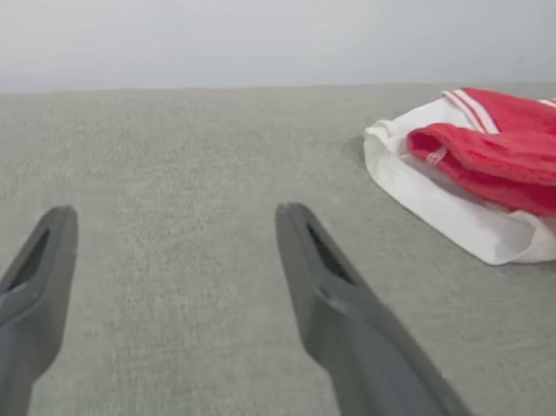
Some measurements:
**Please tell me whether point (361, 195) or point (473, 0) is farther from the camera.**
point (473, 0)

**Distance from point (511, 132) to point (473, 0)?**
355 millimeters

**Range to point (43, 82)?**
451 millimeters

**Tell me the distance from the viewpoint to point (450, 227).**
271 millimeters

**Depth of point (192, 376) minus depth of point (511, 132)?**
-116 millimeters

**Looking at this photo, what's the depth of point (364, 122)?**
354 millimeters

